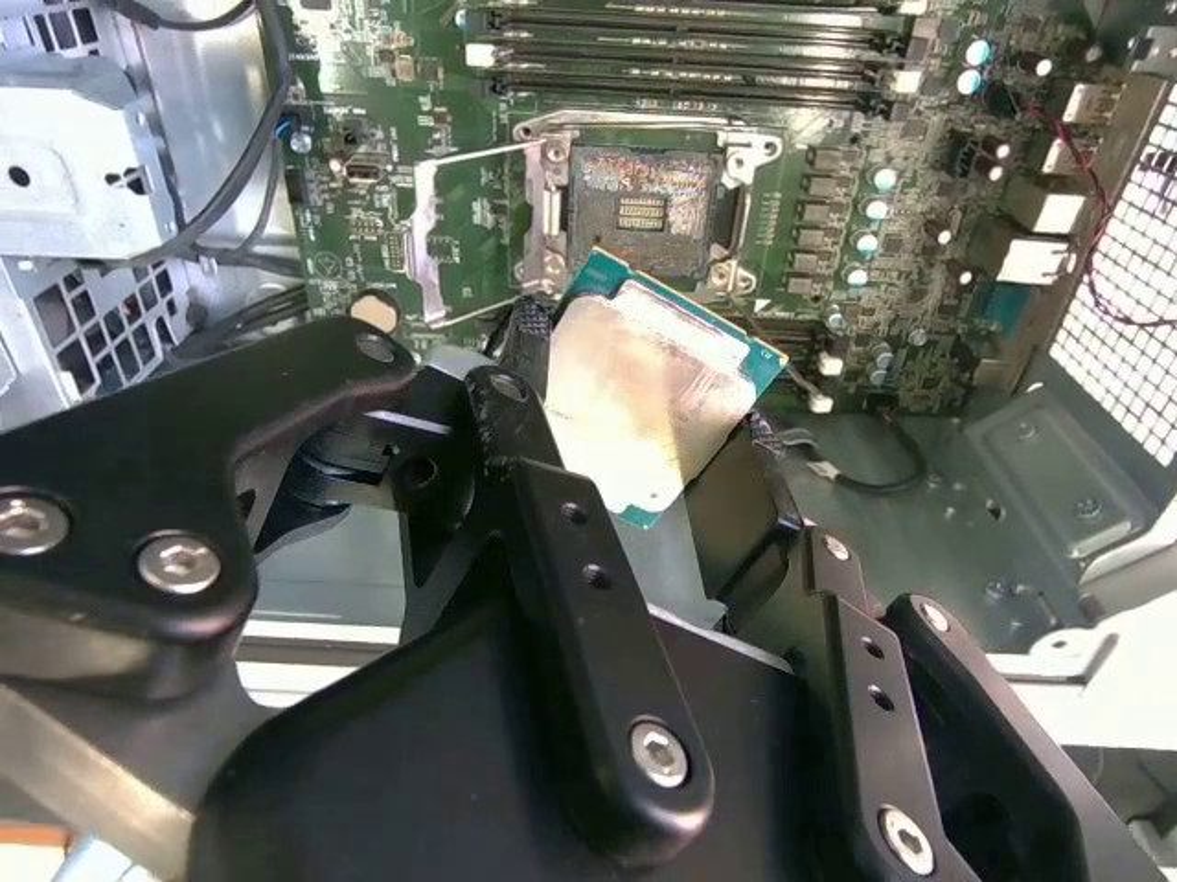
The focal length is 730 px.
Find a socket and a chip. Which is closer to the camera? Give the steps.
Socket: at (640, 203), depth ≈ 29.0 cm
Chip: at (644, 405), depth ≈ 14.2 cm
Comparison: 14.2 < 29.0
Closer to the camera: chip
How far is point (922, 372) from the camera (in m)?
0.336
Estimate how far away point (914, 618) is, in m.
0.105
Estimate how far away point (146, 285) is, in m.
0.304
